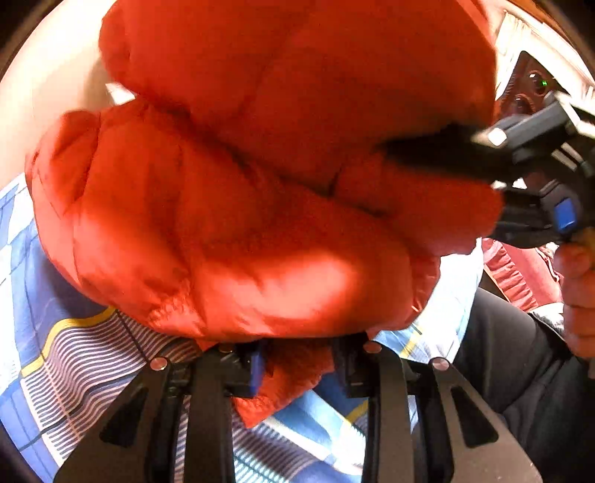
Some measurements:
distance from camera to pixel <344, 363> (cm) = 7.3
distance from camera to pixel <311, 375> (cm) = 9.0
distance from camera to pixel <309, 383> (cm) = 9.0
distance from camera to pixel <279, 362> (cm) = 9.1
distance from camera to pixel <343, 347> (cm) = 7.9
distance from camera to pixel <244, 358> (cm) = 7.3
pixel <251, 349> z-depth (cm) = 7.6
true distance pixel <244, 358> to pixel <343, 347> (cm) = 3.7
